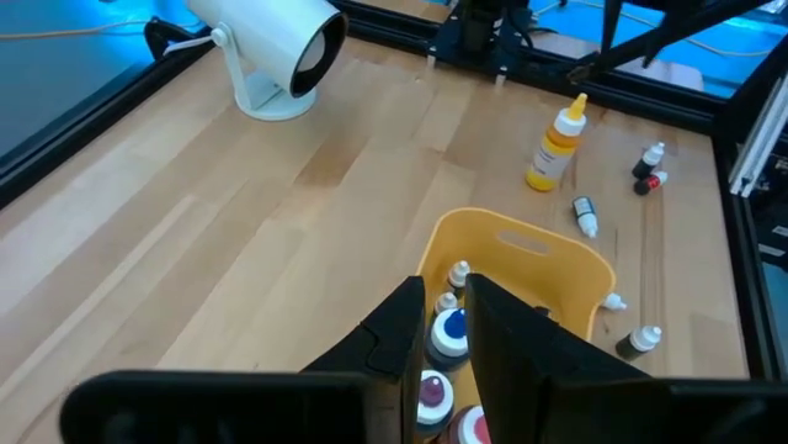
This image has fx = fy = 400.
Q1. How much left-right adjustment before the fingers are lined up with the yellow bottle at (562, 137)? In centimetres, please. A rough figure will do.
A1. About 16 cm to the right, I think.

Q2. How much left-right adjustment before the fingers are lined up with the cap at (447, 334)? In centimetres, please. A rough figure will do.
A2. About 2 cm to the right, I think.

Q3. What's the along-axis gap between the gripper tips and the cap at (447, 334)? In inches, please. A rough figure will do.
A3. 5 in or so.

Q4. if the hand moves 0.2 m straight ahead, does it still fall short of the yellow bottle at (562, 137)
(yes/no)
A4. Yes.

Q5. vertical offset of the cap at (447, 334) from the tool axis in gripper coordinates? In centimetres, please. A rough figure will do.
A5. You'd move 9 cm down.

